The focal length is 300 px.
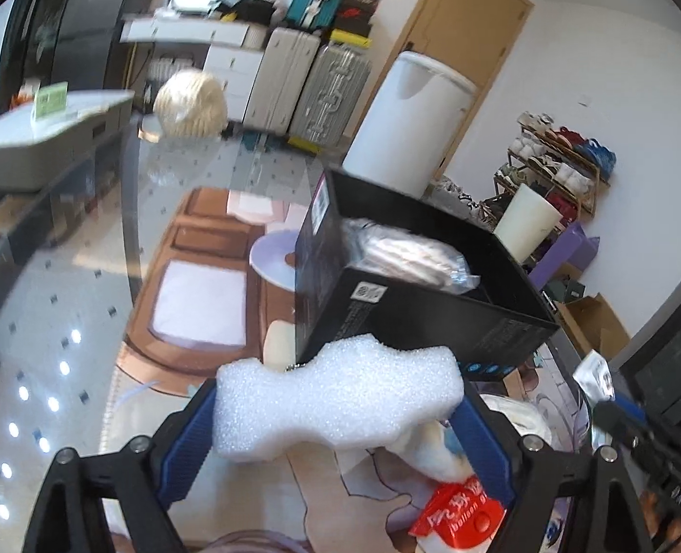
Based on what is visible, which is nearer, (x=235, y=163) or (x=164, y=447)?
(x=164, y=447)

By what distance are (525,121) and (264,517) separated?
2.113 metres

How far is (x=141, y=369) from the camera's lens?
0.121m

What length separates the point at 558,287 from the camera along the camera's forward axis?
119.5 centimetres

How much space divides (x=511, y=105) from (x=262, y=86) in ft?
6.151

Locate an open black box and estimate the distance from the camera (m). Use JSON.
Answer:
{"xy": [437, 315], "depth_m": 0.145}

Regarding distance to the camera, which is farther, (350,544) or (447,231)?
(447,231)

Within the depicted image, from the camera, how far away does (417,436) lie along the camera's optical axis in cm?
11.6

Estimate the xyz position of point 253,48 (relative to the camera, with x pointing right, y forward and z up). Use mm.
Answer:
(-509, 1358, 1378)

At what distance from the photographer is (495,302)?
0.790ft

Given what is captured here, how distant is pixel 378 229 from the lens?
148 millimetres

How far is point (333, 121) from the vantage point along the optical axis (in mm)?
1727

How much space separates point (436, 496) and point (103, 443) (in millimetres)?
161

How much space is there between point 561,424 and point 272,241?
32.4 centimetres

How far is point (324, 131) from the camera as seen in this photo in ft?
5.817

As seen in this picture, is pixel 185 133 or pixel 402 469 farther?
pixel 185 133

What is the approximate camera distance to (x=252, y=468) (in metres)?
0.110

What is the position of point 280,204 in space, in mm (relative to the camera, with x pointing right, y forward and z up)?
(-61, 295, 74)
